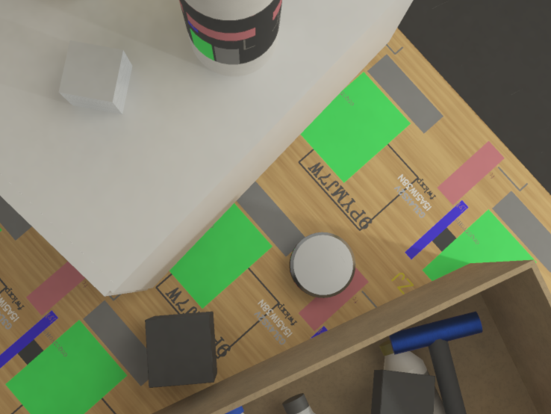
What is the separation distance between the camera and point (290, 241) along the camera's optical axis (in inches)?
37.54

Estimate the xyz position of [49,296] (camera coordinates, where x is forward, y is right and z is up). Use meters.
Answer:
(0.937, -0.297, -0.117)

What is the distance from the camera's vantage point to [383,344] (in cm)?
91.6

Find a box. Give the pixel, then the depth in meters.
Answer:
(181,349), 0.852 meters

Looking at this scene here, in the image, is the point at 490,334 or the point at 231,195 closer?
the point at 231,195

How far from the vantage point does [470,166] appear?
971 millimetres

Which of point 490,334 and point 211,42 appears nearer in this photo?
point 211,42

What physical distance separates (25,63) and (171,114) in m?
0.151

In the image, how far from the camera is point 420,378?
0.851 meters

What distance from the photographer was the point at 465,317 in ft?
2.835

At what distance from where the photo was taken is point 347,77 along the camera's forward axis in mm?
901

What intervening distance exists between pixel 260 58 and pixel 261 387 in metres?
0.331

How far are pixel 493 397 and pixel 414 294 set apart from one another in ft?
0.600

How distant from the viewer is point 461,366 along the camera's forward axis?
3.090 feet

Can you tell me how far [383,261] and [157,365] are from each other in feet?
1.067

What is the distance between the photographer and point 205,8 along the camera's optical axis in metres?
0.529

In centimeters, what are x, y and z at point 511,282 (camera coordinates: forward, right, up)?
(81.6, 27.2, -8.7)

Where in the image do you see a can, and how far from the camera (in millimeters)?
(322, 264), 917 millimeters

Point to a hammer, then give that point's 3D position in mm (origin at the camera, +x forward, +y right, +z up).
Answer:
(442, 357), at (863, 203, -183)
